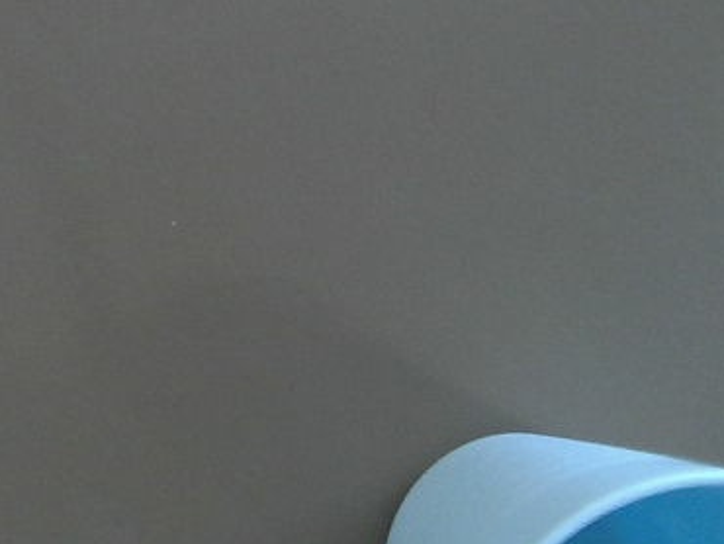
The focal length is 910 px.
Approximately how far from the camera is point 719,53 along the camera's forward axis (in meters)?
0.215

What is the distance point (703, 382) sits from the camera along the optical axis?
215mm

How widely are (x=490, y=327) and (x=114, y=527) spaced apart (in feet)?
0.298

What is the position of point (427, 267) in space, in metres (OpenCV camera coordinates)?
(0.015, -0.001, 0.203)

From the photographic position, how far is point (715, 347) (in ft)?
0.706

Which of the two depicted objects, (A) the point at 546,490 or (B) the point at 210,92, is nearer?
(A) the point at 546,490

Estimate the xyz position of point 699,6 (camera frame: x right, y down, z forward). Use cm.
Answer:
(8.0, -6.3, 21.4)

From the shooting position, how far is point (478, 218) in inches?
8.07

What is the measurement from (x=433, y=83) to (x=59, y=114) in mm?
82

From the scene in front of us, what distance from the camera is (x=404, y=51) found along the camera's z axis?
201mm

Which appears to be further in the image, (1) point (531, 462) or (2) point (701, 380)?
(2) point (701, 380)

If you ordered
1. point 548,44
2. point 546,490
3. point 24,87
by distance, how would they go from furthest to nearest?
point 548,44 → point 24,87 → point 546,490

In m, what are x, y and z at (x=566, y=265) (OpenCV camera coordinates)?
(0.046, -0.002, 0.209)

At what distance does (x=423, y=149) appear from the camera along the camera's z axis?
20.3 cm

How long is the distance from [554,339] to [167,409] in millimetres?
87

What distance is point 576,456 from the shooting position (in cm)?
17.8

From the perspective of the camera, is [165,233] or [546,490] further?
[165,233]

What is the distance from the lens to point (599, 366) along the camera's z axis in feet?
0.690

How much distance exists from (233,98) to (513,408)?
3.63 inches

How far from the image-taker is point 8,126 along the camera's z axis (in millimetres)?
187

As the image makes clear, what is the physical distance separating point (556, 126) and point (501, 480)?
81 mm

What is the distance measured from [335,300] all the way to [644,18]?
0.320 feet

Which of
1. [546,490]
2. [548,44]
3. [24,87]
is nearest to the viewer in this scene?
[546,490]
